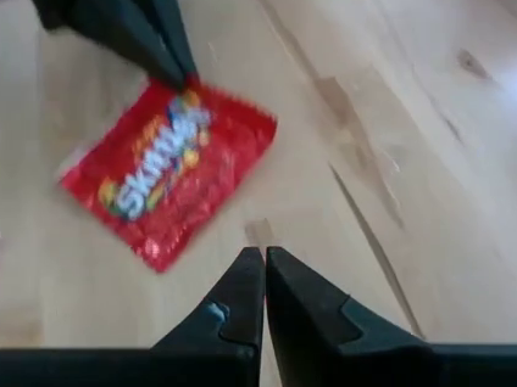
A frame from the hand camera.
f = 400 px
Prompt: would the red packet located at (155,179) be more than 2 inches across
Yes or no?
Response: yes

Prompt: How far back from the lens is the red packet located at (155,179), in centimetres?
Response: Maybe 17 centimetres.

